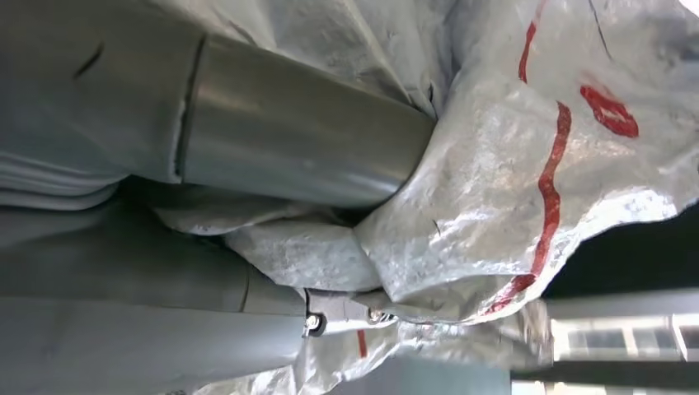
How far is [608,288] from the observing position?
0.557ft

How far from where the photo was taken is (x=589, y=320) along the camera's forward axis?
18.3 cm

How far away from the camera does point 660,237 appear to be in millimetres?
169

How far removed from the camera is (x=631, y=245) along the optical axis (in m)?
0.17

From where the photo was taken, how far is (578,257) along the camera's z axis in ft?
0.61
